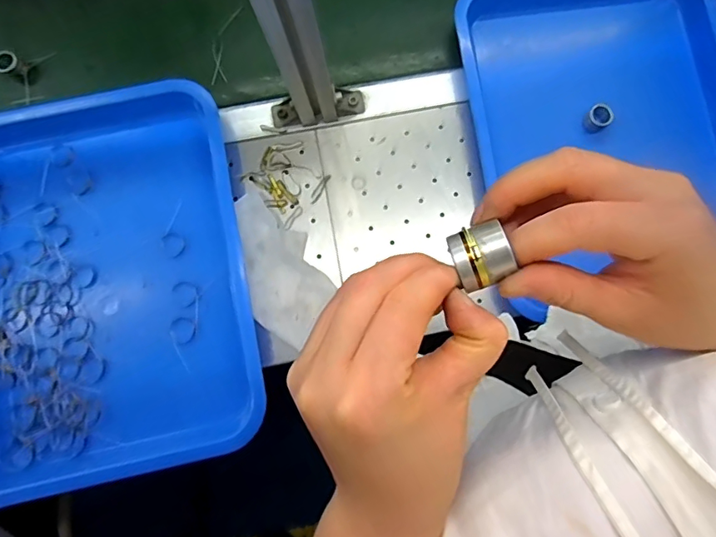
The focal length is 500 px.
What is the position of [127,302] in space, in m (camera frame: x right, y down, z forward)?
(-0.236, 0.032, 0.544)

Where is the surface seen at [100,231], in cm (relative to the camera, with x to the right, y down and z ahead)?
(-27.1, -4.3, 55.0)

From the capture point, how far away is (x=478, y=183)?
533 millimetres

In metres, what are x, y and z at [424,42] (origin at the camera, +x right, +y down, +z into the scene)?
(0.078, -0.266, 0.562)

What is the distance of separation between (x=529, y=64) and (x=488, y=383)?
38.5 cm

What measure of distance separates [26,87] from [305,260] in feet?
1.243

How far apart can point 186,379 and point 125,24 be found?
1.364ft

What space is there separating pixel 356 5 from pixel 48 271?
446mm

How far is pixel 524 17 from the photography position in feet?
1.767

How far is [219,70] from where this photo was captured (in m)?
0.567

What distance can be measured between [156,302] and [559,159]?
0.459 metres

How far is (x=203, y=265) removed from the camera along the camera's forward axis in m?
0.539

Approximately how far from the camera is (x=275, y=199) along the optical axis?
0.545 m

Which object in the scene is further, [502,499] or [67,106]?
[67,106]

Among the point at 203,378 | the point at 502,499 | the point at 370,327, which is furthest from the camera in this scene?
the point at 203,378

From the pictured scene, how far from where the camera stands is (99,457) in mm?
523

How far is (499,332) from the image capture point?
0.634 feet

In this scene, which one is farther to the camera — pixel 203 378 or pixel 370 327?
pixel 203 378

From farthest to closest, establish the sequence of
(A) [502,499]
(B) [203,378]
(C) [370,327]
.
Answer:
(B) [203,378] → (A) [502,499] → (C) [370,327]

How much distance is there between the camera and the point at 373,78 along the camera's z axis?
0.560m

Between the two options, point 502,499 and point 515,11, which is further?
point 515,11

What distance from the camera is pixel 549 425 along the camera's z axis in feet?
0.735

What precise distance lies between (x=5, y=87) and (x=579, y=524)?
0.689m
